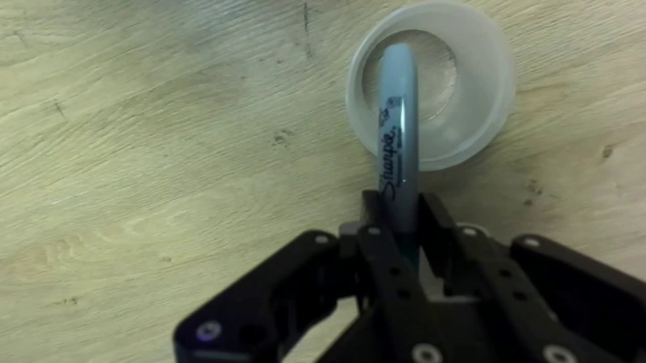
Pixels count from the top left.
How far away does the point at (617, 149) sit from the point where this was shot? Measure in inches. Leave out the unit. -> 13.6
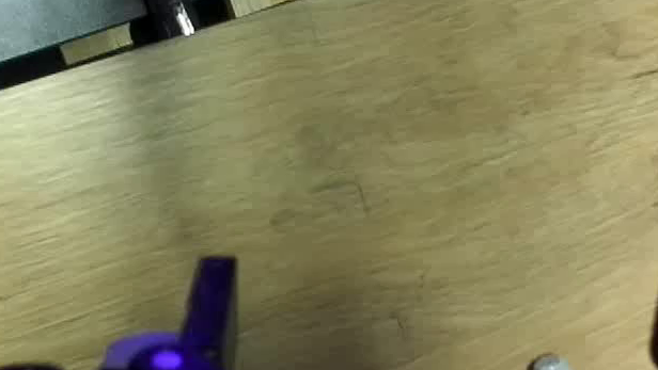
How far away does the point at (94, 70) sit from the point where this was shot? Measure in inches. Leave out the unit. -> 11.1
